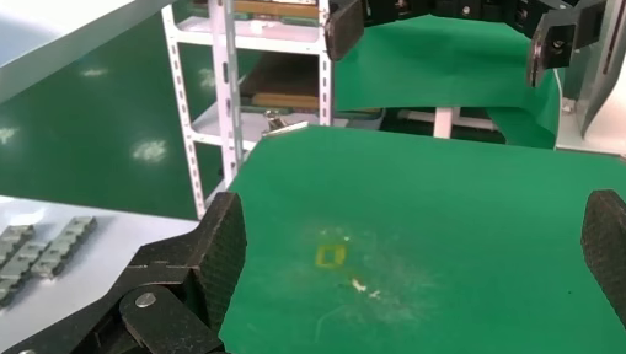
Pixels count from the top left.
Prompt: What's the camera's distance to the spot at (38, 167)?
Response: Approximately 2.22 m.

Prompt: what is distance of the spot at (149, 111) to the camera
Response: I'd estimate 2.60 m.

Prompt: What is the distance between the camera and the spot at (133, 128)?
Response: Approximately 2.47 m.

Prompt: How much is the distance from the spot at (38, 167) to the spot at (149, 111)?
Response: Just about 0.56 m.

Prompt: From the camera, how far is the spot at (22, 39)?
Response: Looks like 0.43 m.

